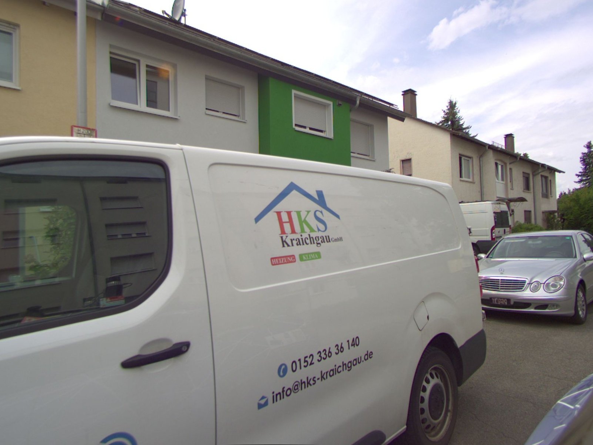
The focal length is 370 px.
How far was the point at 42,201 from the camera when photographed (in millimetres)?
1144

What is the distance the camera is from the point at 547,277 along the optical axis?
5.94 meters

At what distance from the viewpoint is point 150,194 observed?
142 cm

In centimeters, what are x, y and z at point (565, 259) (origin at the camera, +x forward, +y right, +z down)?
(643, 445, 59)

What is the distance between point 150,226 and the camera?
1.34 m

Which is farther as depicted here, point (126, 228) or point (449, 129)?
point (449, 129)

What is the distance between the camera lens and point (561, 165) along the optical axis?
3096cm

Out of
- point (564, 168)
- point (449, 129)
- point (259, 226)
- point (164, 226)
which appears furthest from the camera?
point (564, 168)

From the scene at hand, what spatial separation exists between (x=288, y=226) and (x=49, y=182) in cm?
118

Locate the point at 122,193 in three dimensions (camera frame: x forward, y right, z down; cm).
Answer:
(149, -73, -12)

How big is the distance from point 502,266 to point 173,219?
653 cm

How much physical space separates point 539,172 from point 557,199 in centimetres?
582

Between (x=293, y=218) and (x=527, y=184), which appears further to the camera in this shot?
(x=527, y=184)

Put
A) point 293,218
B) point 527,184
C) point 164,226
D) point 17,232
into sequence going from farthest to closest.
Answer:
point 527,184, point 293,218, point 164,226, point 17,232

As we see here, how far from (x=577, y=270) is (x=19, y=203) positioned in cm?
714

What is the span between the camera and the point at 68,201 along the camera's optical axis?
1.18 meters

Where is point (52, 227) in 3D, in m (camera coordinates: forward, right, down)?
(1.13, -0.78, 0.02)

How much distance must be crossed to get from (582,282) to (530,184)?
2673 cm

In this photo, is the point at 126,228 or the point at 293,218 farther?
the point at 293,218

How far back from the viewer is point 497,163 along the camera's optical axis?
22.2m

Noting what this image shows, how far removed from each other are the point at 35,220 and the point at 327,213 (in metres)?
1.39

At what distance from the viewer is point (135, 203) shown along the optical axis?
133 centimetres

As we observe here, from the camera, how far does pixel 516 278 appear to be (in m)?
6.14
